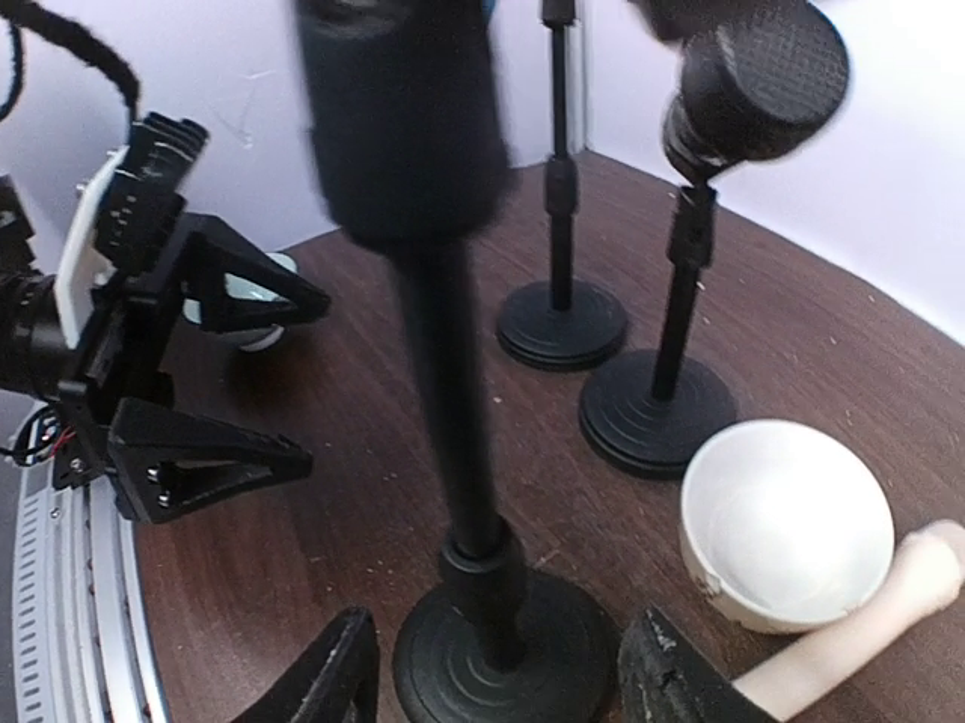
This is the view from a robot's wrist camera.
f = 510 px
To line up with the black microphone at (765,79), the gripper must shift right.
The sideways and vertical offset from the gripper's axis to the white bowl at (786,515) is 0.168 metres to the right and 0.096 metres down.
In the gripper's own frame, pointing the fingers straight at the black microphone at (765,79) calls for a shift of 0.061 metres to the right and 0.108 metres up.
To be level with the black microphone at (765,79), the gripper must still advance 0.048 metres.
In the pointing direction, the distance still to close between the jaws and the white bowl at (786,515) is 0.131 metres.
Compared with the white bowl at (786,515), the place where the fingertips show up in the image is lower.
